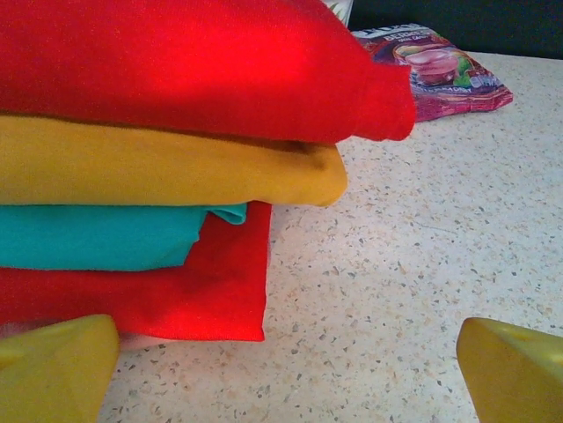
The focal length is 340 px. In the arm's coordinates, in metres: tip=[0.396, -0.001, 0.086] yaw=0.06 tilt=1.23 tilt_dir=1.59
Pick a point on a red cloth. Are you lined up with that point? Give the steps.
Red cloth: at (274, 70)
Where the gripper would land if it went straight down: (265, 407)
Offset right in the image ≈ -0.010 m (as if seen from straight overhead; perspective puts the point's pixel right of the landing spot)
Offset up in the image ≈ 0.055 m
Image right, in the arm's axes = (cos(yaw), sin(yaw)) = (cos(0.06), sin(0.06)) = (0.998, 0.060)
Image up, in the arm's axes = (-sin(yaw), cos(yaw)) = (-0.060, 0.998)
Move = offset right × image right + offset up × image up = -0.010 × (0.998, 0.060) + 0.055 × (-0.060, 0.998) = (-0.013, 0.054) m
Target = tip + move = (0.396, -0.001) + (-0.013, 0.054) = (0.383, 0.053) m
Length of the move = √((-0.013)² + 0.054²) = 0.056 m
Lined up (within 0.02 m)? 0.056 ≥ 0.02, so no
